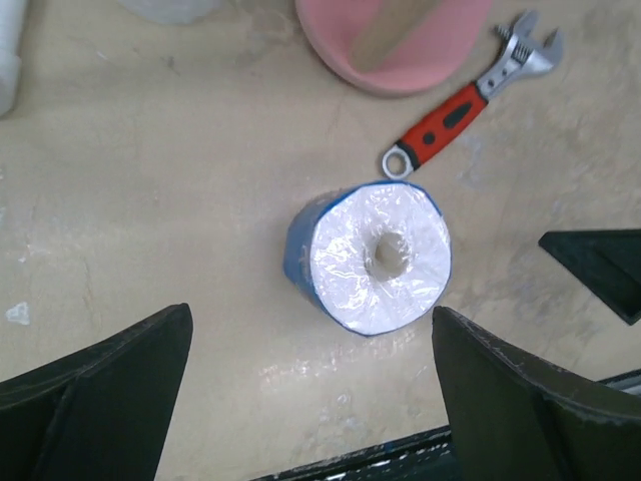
Query: How much distance separates the camera from the spot at 491,434? (in cm) Roughly is fine.
Result: 9
Query: How far is the spot at 372,345 to the spot at 315,451? (in cm) Roughly is fine.
Result: 11
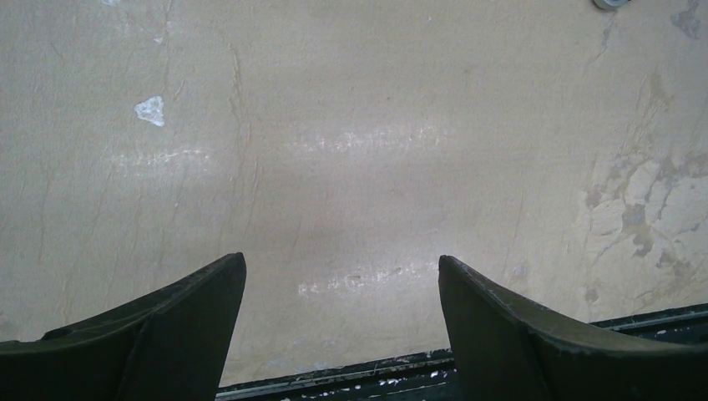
Query: How much distance separates the camera from the spot at 437,41? (in cm) Roughly is fine.
Result: 25
Query: How far is the spot at 103,223 to the spot at 500,65? (in cm) Roughly is fine.
Result: 28
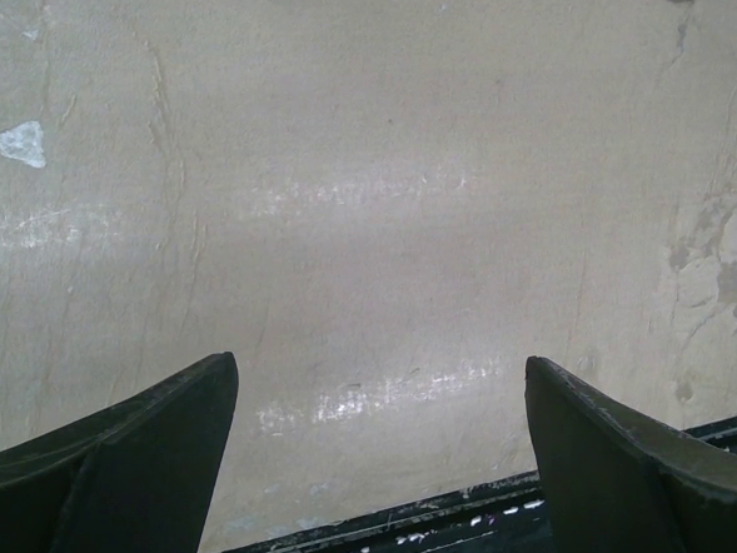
Query: How much distance separates the camera from the spot at 527,252? (in cm) Roughly is fine.
Result: 28
Query: How far is the spot at 381,339 to the spot at 389,516? (in cm) Roughly is fine.
Result: 9
